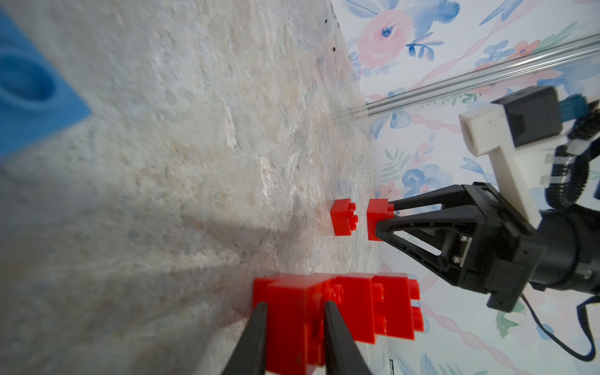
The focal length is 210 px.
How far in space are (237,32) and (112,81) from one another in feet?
0.285

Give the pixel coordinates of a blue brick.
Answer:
[26, 90]

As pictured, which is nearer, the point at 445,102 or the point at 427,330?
the point at 427,330

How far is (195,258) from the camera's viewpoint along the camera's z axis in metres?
0.087

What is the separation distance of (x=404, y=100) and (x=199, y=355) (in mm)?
787

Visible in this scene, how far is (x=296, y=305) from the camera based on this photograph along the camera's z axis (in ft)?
0.281

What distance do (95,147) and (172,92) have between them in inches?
1.42

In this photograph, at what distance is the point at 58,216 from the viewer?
5.4 cm

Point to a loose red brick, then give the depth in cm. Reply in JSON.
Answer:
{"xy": [344, 217], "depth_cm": 24.3}

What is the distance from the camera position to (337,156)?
302 mm

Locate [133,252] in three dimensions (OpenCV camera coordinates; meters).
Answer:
(-0.052, 0.019, 0.068)

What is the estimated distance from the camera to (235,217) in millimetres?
110

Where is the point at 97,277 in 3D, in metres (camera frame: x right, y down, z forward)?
(-0.056, 0.023, 0.059)

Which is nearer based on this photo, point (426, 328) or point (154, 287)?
point (154, 287)

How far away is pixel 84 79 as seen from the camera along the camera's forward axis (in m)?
0.062

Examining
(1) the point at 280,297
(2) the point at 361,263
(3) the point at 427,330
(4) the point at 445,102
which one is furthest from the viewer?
(4) the point at 445,102

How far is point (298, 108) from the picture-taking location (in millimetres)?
198

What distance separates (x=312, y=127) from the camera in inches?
8.82

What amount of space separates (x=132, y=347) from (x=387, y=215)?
0.201 metres
